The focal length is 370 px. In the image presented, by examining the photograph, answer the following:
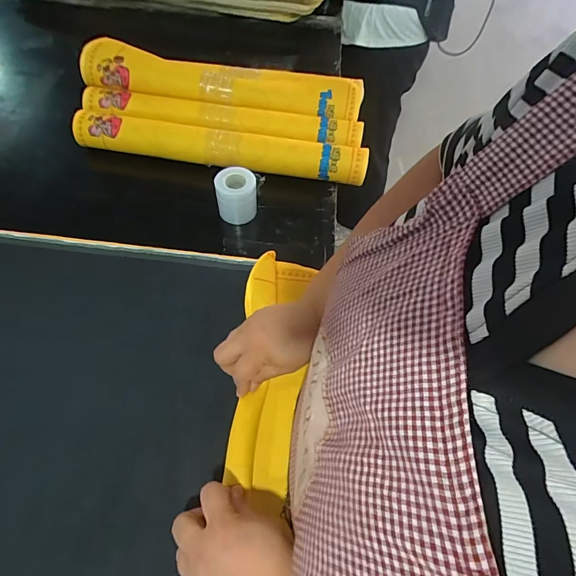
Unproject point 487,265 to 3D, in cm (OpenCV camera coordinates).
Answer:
(9.6, -1.1, 18.0)

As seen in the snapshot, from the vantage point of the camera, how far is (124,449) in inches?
16.77

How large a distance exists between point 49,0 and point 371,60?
93.0 cm

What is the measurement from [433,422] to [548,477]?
4.5cm

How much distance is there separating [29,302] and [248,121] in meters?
0.465

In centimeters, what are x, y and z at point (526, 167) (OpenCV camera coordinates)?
(11.8, -5.9, 18.4)

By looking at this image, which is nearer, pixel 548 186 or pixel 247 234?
pixel 548 186

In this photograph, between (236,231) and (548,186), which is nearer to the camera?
(548,186)

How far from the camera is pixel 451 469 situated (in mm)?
148

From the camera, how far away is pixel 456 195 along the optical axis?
20.9cm

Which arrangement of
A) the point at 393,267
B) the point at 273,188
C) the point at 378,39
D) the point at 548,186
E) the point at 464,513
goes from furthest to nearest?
the point at 378,39 → the point at 273,188 → the point at 393,267 → the point at 548,186 → the point at 464,513

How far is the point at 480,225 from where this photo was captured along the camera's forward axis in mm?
193

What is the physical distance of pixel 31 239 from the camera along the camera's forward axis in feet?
1.818

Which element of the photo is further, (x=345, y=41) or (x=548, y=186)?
(x=345, y=41)

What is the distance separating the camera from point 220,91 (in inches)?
27.80

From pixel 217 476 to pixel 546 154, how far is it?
39.5cm

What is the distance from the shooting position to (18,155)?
66.6 cm

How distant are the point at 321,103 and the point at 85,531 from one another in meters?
0.714

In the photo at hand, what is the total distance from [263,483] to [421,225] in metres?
0.317

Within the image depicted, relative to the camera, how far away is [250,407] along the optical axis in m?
0.432

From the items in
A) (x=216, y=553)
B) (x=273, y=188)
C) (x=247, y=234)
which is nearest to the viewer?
(x=216, y=553)

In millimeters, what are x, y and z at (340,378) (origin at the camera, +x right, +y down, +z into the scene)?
(32, 55, 225)

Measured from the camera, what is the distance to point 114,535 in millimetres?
370
